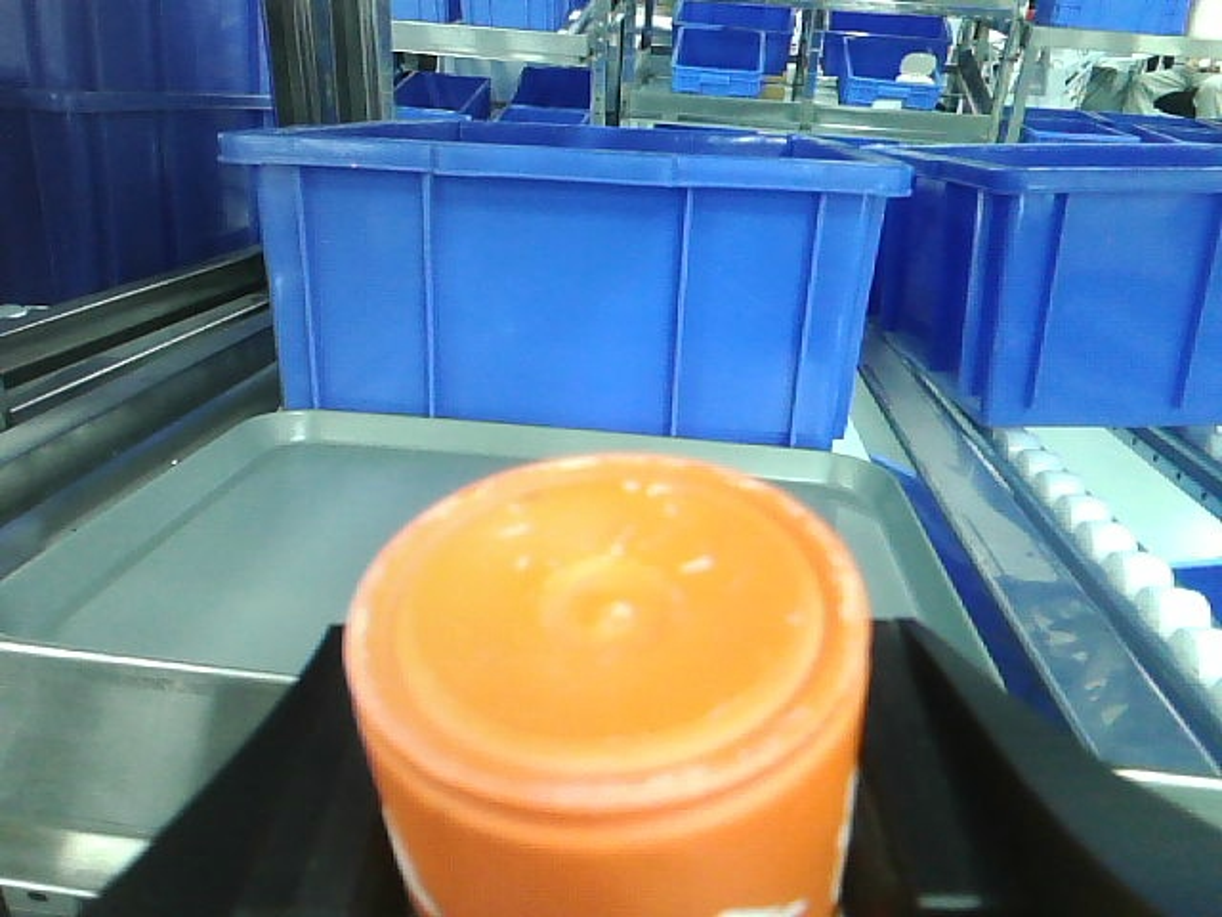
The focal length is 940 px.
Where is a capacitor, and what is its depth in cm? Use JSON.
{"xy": [608, 669], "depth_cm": 7.7}
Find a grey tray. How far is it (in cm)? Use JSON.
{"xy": [268, 533], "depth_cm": 43.3}
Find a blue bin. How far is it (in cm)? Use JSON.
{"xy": [575, 289], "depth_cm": 51.9}
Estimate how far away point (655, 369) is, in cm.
53.0
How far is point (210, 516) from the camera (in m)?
0.445
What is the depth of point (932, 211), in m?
0.734
